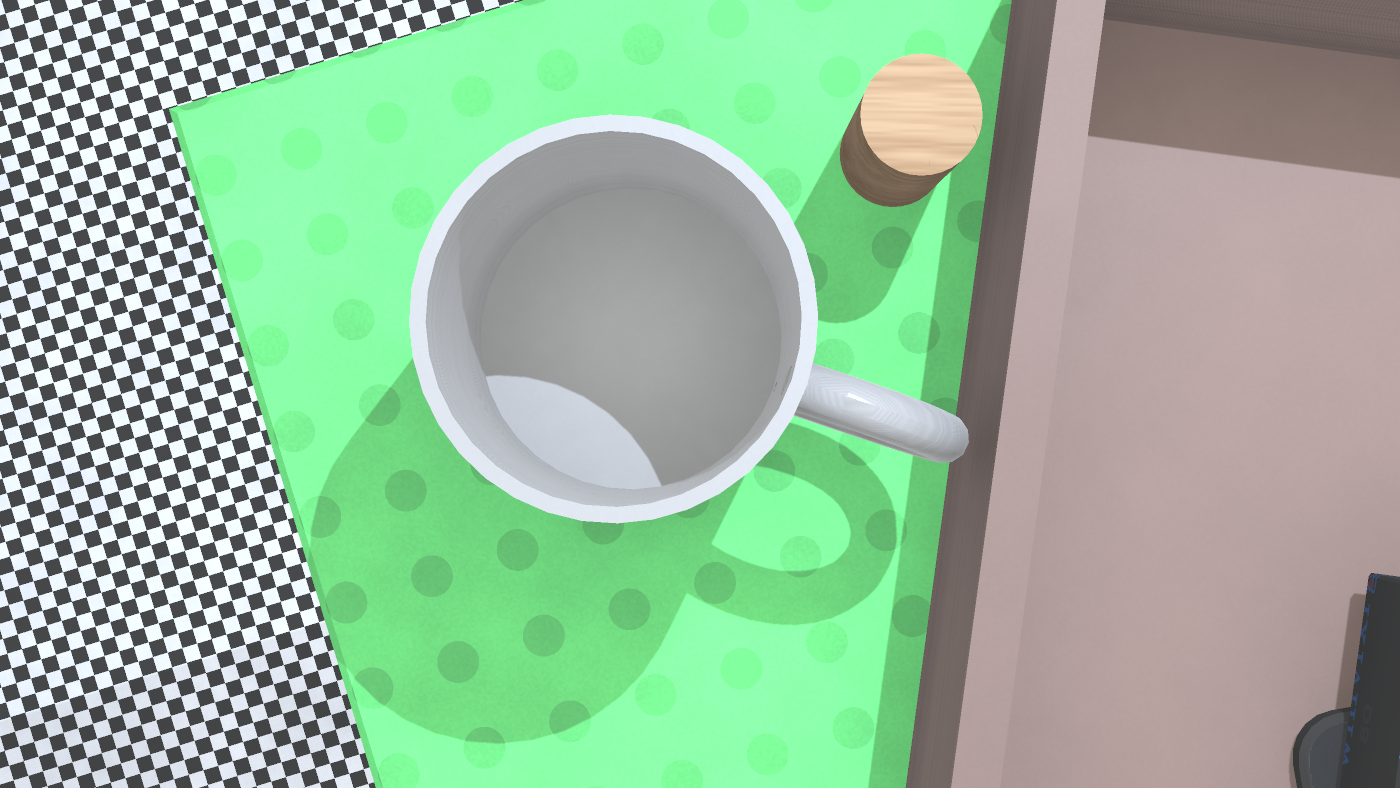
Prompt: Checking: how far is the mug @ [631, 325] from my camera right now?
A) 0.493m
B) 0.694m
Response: A

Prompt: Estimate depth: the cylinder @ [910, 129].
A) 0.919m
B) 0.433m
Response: B

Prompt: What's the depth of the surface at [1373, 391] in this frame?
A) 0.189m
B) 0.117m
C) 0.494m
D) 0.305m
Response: C

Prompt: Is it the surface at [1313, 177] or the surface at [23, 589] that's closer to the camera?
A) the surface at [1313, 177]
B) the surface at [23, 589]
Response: A

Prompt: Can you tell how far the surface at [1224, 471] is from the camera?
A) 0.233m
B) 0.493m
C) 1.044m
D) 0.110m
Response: B

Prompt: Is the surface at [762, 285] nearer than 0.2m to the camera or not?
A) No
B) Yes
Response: A

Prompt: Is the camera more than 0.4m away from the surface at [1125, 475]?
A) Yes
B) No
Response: A

